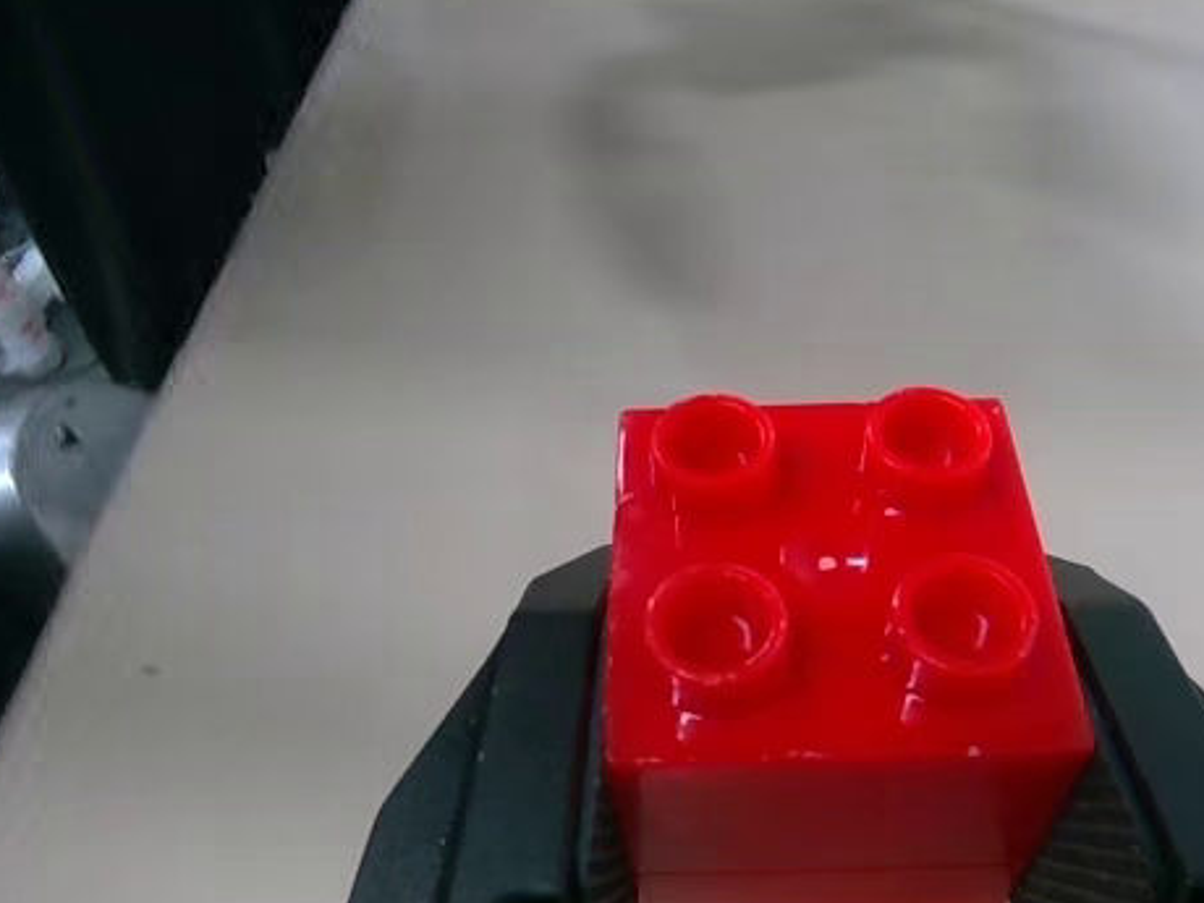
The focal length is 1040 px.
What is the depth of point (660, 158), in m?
0.213
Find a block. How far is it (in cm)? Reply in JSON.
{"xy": [841, 684], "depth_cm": 6.7}
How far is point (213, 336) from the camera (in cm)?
19.0
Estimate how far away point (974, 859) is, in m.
0.075
